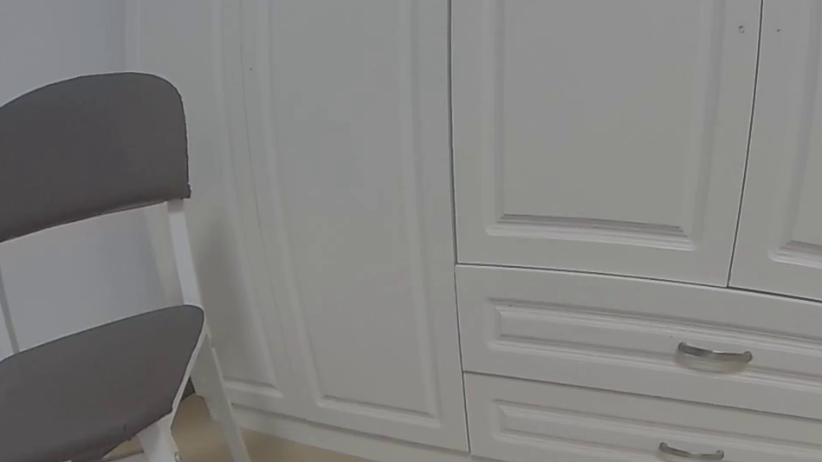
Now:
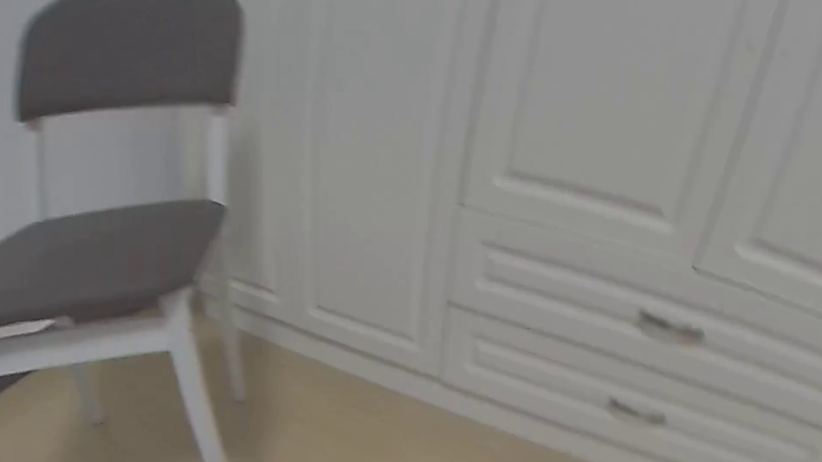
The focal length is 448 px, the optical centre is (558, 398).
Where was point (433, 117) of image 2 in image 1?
[410, 173]
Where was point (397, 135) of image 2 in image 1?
[375, 200]
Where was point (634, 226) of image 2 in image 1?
[654, 252]
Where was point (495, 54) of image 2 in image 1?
[466, 91]
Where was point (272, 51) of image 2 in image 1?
[228, 135]
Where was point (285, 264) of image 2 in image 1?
[282, 357]
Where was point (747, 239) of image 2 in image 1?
[780, 243]
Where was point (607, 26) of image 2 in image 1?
[583, 37]
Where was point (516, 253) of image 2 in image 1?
[529, 305]
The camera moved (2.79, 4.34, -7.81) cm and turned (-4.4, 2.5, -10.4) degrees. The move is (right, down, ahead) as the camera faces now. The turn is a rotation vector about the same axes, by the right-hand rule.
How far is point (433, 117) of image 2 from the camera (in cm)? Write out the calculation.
Same point in image 1: (410, 173)
Lens distortion: too large to triangulate
Estimated depth ≈ 64.6 cm
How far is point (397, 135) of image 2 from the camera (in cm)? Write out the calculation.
Same point in image 1: (375, 200)
Lens distortion: too large to triangulate
Estimated depth ≈ 67.6 cm
